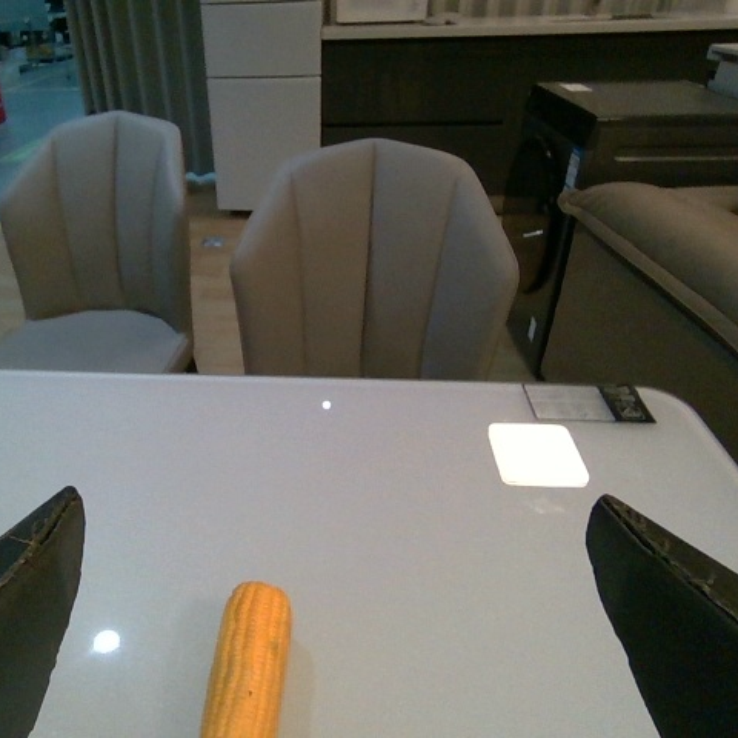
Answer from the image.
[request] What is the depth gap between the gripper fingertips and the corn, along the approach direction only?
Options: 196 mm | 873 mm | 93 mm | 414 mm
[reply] 196 mm
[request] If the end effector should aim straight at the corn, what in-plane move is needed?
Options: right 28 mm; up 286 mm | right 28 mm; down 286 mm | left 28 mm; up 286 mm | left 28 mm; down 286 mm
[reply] left 28 mm; down 286 mm
